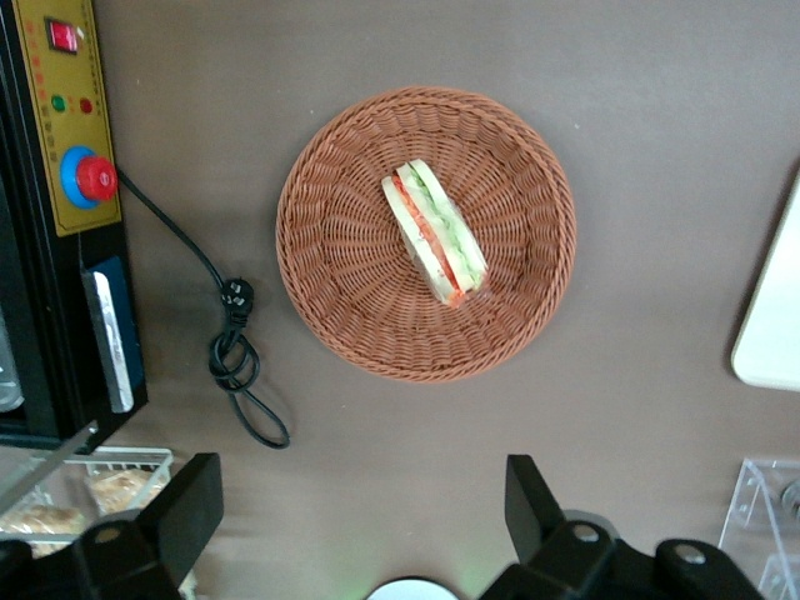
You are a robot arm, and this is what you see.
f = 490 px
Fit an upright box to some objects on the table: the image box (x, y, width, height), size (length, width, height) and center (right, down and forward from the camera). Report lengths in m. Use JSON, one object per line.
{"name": "black power cable", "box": [118, 169, 172, 280], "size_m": [0.348, 0.089, 0.031], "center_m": [-0.202, 0.012, 0.551]}

